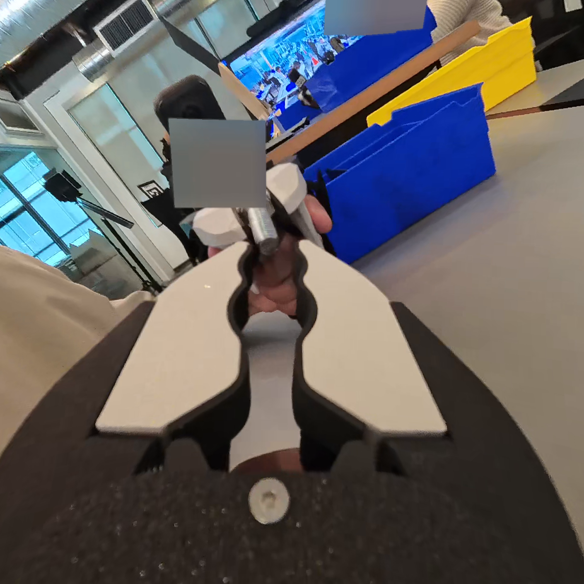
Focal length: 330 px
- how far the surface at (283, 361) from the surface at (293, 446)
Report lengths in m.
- 0.096m.
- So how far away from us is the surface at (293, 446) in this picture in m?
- 0.237m.
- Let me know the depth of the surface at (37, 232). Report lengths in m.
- 4.369m.
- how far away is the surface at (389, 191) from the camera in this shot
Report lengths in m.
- 0.380m.
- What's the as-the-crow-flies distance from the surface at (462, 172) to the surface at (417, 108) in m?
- 0.152m.
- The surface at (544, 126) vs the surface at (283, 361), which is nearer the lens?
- The surface at (283, 361).
